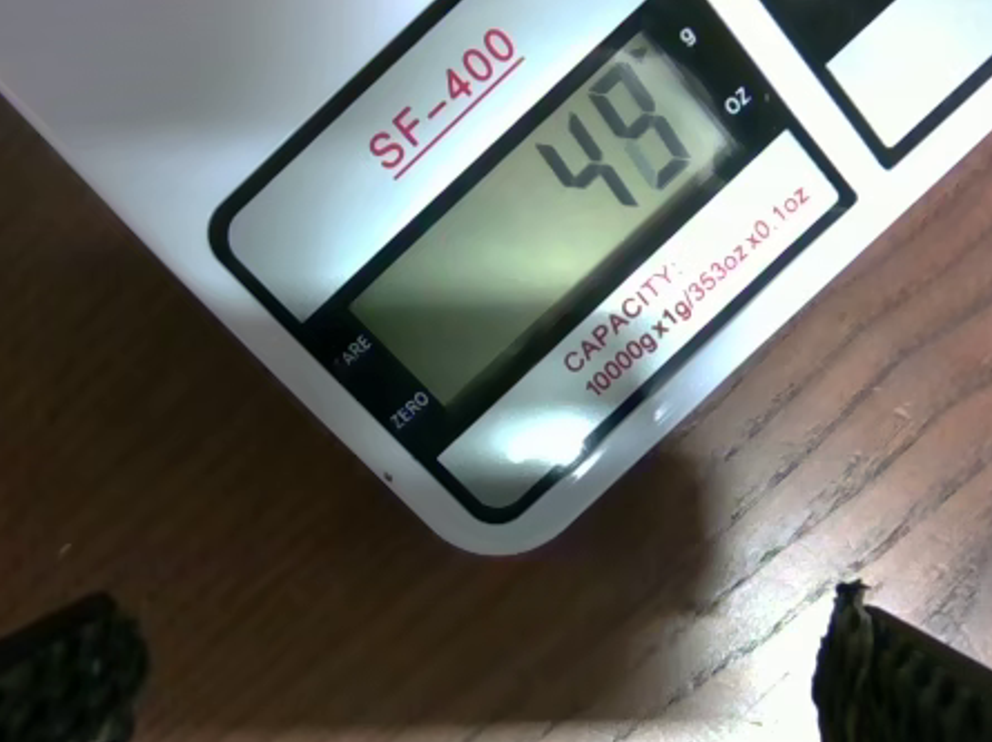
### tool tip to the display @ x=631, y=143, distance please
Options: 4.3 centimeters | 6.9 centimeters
6.9 centimeters

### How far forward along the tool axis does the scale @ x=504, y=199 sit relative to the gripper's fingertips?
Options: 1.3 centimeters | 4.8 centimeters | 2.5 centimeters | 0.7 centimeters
2.5 centimeters

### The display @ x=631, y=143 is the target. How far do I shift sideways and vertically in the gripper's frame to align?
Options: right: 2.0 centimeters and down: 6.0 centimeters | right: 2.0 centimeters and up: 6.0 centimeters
right: 2.0 centimeters and up: 6.0 centimeters

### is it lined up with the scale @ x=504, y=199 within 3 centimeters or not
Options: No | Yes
No

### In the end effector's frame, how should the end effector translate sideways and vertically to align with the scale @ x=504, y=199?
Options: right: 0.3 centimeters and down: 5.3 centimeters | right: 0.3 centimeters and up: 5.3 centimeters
right: 0.3 centimeters and up: 5.3 centimeters

